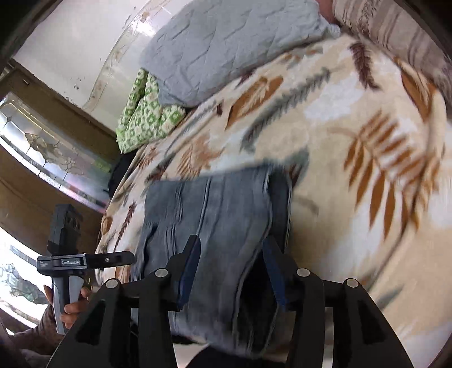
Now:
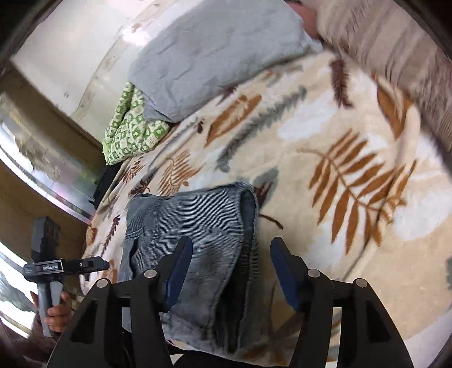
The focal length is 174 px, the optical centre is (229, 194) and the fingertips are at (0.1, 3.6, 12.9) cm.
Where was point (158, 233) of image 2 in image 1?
[182, 218]
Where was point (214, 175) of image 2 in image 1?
[238, 157]
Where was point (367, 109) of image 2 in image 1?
[393, 91]
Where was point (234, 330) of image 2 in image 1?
[263, 325]
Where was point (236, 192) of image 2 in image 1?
[264, 174]
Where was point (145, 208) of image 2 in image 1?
[163, 194]
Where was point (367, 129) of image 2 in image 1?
[396, 111]
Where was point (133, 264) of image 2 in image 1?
[148, 253]
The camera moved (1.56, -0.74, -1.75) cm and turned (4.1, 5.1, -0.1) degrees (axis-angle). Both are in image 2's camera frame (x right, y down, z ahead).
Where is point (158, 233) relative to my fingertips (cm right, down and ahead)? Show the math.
Same point in image 1: (182, 218)
Lens distortion: small
Without the rotation = (182, 218) rotated by (-4.1, -5.1, 0.1) degrees = (164, 232)
Disparity in x = 164 - 158 = 6 px, too small to triangulate
Estimated depth: about 18.6 cm
Right of the camera: about -8.2 cm
Down from the camera: about 4.5 cm
Offset = (right, down, depth) - fingertips = (-8.2, 4.5, 18.6) - (0.1, 3.6, 12.9) = (-8.3, 0.9, 5.7) cm
Would closing now pinch that exact spot? no
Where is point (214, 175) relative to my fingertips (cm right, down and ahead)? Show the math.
Same point in image 1: (238, 157)
Lens distortion: small
Without the rotation = (238, 157) rotated by (-4.1, -5.1, 0.1) degrees = (223, 170)
Disparity in x = 223 - 214 = 9 px, too small to triangulate
Estimated depth: about 28.0 cm
Right of the camera = (x - centre x) * depth / focal length = (214 - 229) * 28.0 / 174 = -2.4 cm
Down from the camera = (y - centre y) * depth / focal length = (175 - 194) * 28.0 / 174 = -3.1 cm
Offset = (right, down, depth) - fingertips = (-2.4, -3.1, 28.0) - (0.1, 3.6, 12.9) = (-2.5, -6.7, 15.1) cm
Would closing now pinch that exact spot? no
